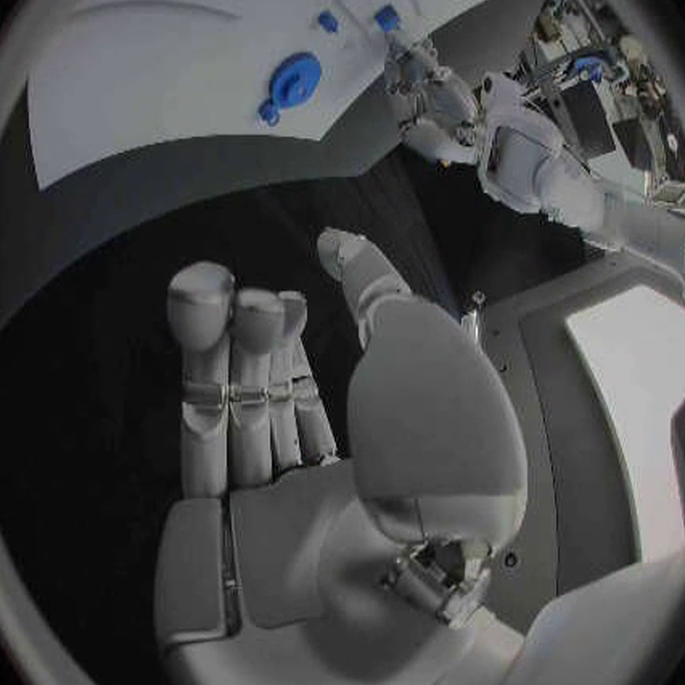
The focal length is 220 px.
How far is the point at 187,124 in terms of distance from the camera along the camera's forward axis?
0.13 meters

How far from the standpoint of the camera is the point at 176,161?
0.16 m

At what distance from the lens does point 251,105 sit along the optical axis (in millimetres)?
165

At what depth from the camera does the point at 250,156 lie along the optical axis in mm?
253

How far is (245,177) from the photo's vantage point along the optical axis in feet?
0.95

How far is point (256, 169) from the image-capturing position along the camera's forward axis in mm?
294

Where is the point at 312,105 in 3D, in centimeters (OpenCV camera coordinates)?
(-4.0, -26.2, 22.7)

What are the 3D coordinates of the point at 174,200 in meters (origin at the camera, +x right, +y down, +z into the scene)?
(-0.218, -0.147, 0.206)

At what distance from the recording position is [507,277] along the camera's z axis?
2.73 metres

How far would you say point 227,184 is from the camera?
269 millimetres

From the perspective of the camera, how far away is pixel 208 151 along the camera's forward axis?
0.19m
